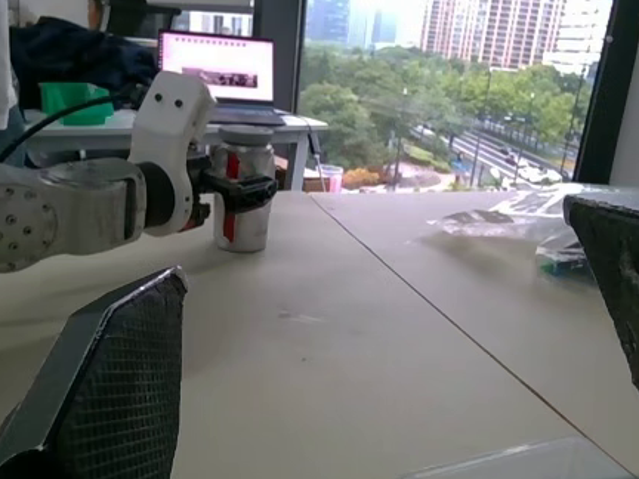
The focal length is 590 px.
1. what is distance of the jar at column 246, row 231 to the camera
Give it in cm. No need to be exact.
I'd estimate 53 cm.
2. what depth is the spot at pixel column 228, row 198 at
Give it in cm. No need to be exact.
About 51 cm from the camera.
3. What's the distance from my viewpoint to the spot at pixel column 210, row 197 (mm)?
Somewhere near 625 mm.
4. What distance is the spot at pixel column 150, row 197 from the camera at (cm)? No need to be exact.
41 cm, roughly.
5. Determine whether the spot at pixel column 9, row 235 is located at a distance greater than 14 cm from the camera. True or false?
True.
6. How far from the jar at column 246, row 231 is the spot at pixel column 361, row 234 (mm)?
About 147 mm.
